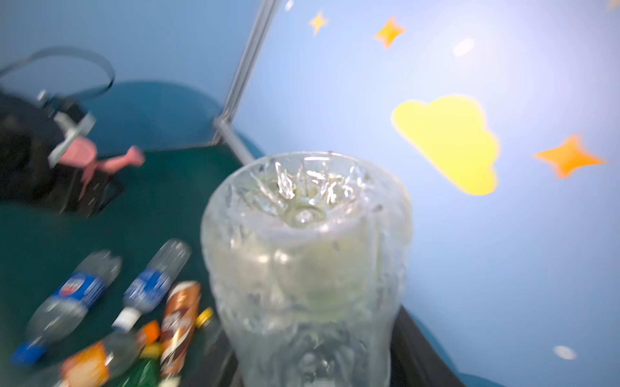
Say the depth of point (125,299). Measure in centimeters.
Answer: 40.5
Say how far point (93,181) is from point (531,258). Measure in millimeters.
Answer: 769
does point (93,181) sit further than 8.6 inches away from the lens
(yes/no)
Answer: Yes
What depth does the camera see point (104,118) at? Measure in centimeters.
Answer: 56.6
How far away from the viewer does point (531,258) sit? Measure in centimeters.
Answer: 42.0
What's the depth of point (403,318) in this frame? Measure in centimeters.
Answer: 7.6
